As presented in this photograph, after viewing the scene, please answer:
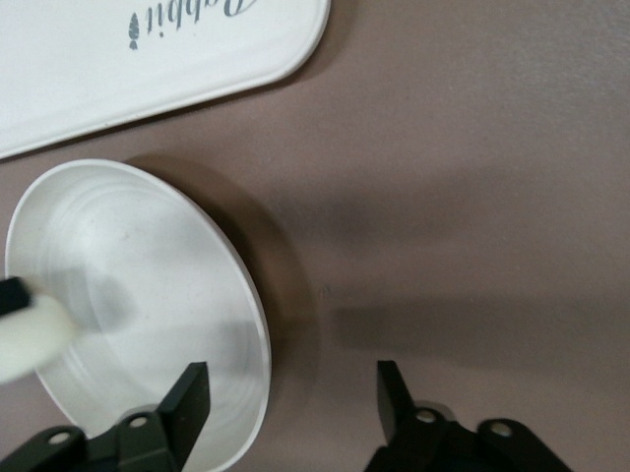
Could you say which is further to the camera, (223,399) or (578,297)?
(223,399)

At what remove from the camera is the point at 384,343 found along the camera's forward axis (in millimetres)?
189

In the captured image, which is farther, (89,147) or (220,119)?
(89,147)

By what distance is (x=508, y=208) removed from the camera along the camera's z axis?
154 millimetres

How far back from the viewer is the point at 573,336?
15.6 centimetres

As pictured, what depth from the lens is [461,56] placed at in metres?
0.148

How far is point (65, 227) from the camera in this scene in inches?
9.66

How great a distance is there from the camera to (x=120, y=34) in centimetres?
20.1

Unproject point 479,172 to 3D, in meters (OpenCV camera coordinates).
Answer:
(0.066, -0.027, 0.155)

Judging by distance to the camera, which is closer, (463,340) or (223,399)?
(463,340)

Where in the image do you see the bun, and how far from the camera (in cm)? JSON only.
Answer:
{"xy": [29, 339], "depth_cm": 19.7}

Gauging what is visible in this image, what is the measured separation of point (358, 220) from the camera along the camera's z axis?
179 mm

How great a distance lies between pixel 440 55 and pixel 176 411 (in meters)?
0.161

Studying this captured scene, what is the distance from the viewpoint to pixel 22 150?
0.243 meters

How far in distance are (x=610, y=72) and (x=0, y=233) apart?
377mm

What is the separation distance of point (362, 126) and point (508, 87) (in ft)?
0.192

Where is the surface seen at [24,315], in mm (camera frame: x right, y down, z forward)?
(-154, 41, 199)

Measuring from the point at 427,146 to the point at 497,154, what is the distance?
0.028 metres
